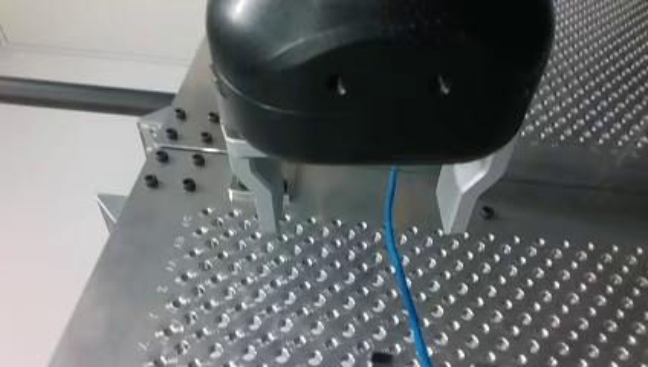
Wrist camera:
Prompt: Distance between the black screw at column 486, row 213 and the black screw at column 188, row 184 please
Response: ~239 mm

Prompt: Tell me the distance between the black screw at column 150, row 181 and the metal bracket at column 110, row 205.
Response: ~37 mm

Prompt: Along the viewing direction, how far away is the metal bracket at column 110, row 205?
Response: ~370 mm

